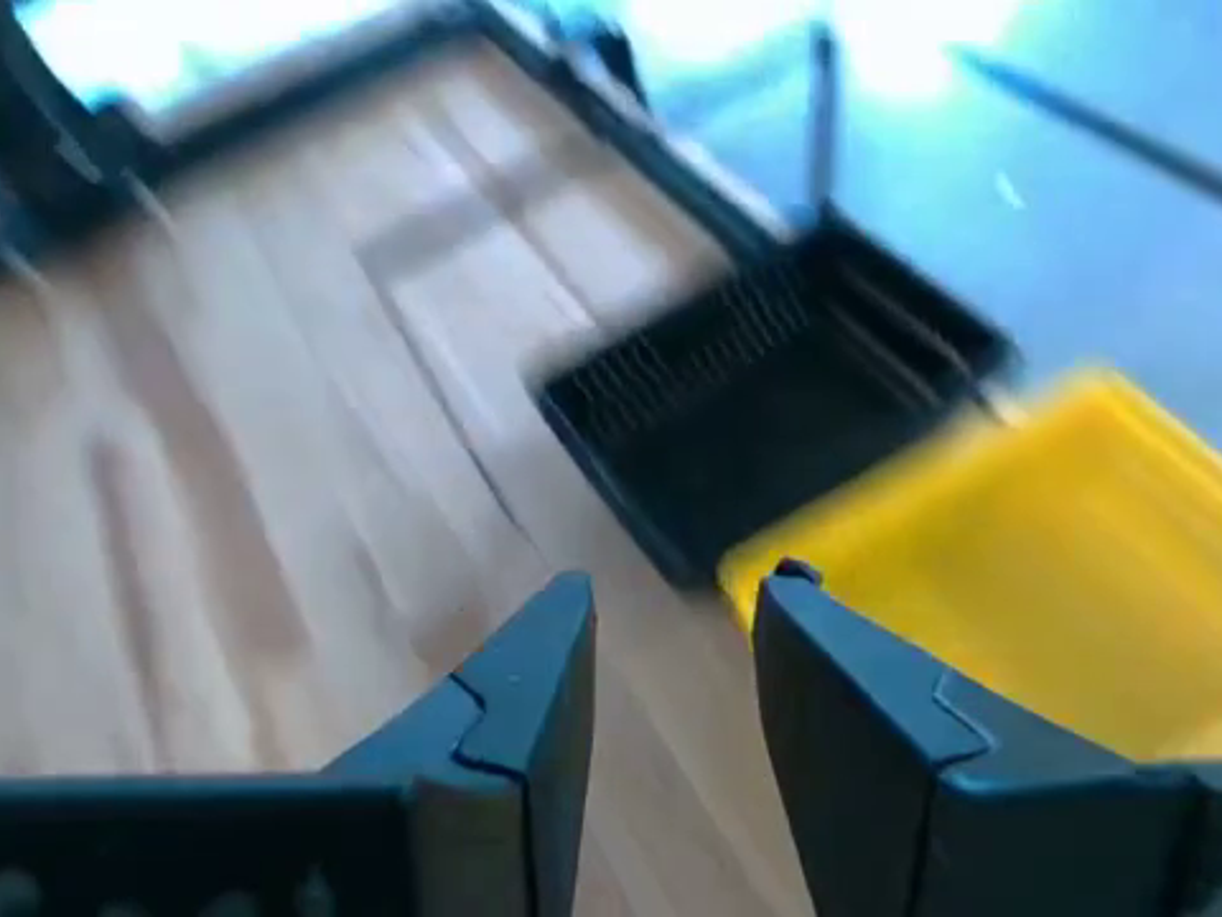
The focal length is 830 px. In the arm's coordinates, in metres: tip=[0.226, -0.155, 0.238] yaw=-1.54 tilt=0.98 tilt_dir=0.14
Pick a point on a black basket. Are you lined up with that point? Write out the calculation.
Black basket: pixel (734, 408)
Spot straight below the gripper: (735, 891)
Offset right in the image ~ 0.020 m
Offset up in the image ~ 0.190 m
Image right, in the arm's axes = (cos(yaw), sin(yaw)) = (cos(-1.54), sin(-1.54)) = (0.031, -1.000)
Image up, in the arm's axes = (-sin(yaw), cos(yaw)) = (1.000, 0.031)
Move = offset right * image right + offset up * image up = 0.020 * (0.031, -1.000) + 0.190 * (1.000, 0.031) = (0.191, -0.014) m
Goal = tip + move = (0.226, -0.155) + (0.191, -0.014) = (0.417, -0.169) m
Length of the move = sqrt(0.191**2 + (-0.014)**2) = 0.192 m
Lined up (within 0.02 m)? 0.192 >= 0.02, so no
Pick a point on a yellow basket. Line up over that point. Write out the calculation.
Yellow basket: pixel (1057, 546)
Spot straight below the gripper: (735, 891)
Offset right in the image ~ 0.134 m
Offset up in the image ~ 0.108 m
Image right, in the arm's axes = (cos(yaw), sin(yaw)) = (cos(-1.54), sin(-1.54)) = (0.031, -1.000)
Image up, in the arm's axes = (-sin(yaw), cos(yaw)) = (1.000, 0.031)
Move = offset right * image right + offset up * image up = 0.134 * (0.031, -1.000) + 0.108 * (1.000, 0.031) = (0.112, -0.131) m
Goal = tip + move = (0.226, -0.155) + (0.112, -0.131) = (0.338, -0.286) m
Length of the move = sqrt(0.112**2 + (-0.131)**2) = 0.172 m
Lined up to begin with (within 0.02 m)? 0.172 >= 0.02, so no
